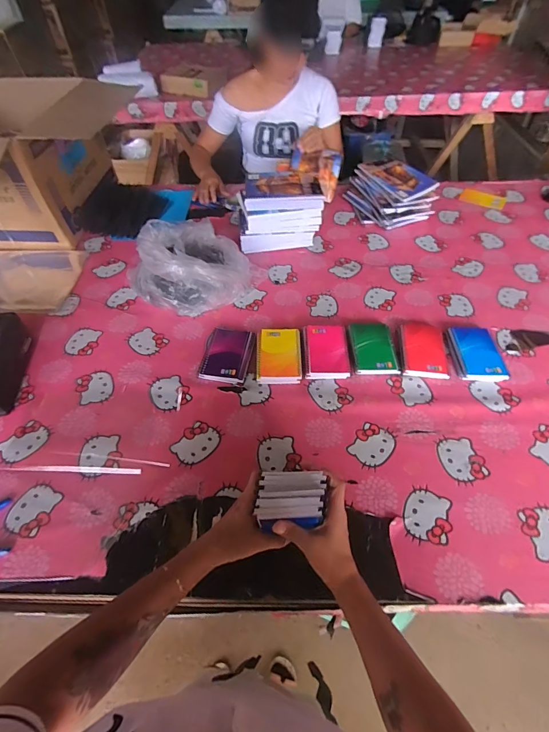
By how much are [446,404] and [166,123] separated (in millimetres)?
2251

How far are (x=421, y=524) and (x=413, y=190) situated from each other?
95.0 centimetres

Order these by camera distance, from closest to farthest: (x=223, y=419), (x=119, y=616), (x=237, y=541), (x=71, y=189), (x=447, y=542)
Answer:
(x=119, y=616) → (x=237, y=541) → (x=447, y=542) → (x=223, y=419) → (x=71, y=189)

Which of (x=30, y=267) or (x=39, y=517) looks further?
(x=30, y=267)

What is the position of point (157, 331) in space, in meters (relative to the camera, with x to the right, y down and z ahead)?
(-0.273, -0.079, 0.857)

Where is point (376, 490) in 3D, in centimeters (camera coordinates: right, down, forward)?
(16.9, 20.8, 61.4)

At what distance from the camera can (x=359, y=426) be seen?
0.687m

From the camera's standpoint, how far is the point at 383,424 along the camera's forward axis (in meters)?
0.689

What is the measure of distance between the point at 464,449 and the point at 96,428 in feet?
2.224

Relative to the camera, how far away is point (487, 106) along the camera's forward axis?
79.21 inches

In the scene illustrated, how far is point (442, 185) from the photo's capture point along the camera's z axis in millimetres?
1298

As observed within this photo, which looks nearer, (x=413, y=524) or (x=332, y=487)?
(x=332, y=487)

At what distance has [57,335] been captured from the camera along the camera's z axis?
849mm

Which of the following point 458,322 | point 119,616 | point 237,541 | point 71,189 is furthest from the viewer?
point 71,189

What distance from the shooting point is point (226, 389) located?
0.744m

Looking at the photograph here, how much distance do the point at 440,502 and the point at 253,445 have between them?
0.325 metres

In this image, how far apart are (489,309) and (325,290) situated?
0.395 m

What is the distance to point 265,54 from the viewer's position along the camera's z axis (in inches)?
48.03

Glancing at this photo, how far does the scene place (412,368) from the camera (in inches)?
29.25

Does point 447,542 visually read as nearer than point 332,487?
No

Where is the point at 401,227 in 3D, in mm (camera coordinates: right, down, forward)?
(381, -417, 1104)

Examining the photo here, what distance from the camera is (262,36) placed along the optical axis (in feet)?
3.893

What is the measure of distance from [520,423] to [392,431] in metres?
0.243
